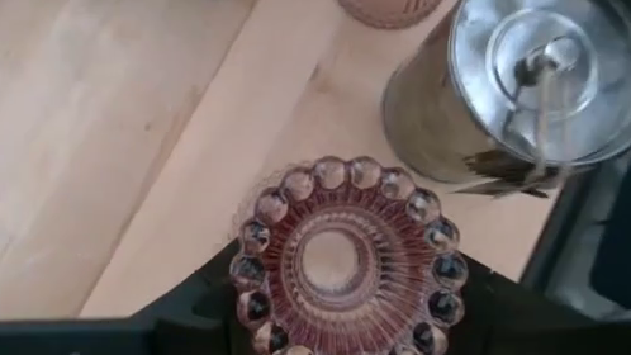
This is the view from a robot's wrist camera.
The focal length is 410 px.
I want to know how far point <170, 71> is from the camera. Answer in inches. 8.5 in.
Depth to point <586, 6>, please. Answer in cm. 14.3 cm.
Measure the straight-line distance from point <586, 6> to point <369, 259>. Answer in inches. 4.9 in.
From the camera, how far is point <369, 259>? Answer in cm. 8.5 cm.
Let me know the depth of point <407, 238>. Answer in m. 0.081 m.
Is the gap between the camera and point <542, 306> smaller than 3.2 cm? No.
